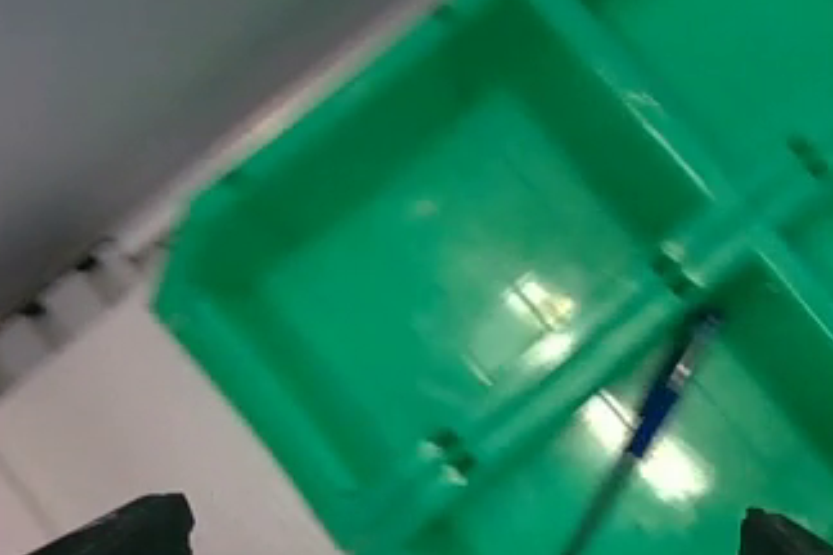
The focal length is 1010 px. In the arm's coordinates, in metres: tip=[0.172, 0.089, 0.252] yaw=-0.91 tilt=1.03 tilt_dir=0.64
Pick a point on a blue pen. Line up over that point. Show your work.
Blue pen: at (680, 366)
Going straight down, the gripper lands at: (461, 550)
Gap right in the image ≈ 0.084 m
Gap up in the image ≈ 0.071 m
Image right, in the arm's axes = (cos(yaw), sin(yaw)) = (cos(-0.91), sin(-0.91)) = (0.614, -0.790)
Image up, in the arm's axes = (-sin(yaw), cos(yaw)) = (0.790, 0.614)
Move = gap right × image right + gap up × image up = 0.084 × (0.614, -0.790) + 0.071 × (0.790, 0.614) = (0.108, -0.023) m
Target = tip + move = (0.172, 0.089) + (0.108, -0.023) = (0.280, 0.066) m
Distance to move = √(0.108² + (-0.023)²) = 0.110 m
Lined up before moving (within 0.02 m)? 0.110 ≥ 0.02, so no
